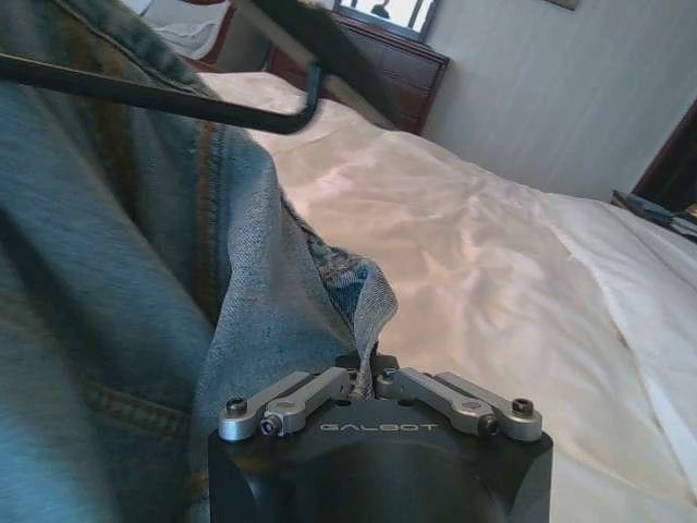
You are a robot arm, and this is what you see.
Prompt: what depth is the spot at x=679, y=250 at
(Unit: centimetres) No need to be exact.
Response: 95 centimetres.

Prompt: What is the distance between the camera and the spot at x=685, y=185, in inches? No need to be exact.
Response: 108 inches.

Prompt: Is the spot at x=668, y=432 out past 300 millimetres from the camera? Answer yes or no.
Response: Yes.

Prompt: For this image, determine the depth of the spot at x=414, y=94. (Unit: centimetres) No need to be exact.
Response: 270 centimetres.

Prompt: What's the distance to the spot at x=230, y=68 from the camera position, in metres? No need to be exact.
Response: 2.86 metres.

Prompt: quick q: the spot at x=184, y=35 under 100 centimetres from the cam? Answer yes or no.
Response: No.

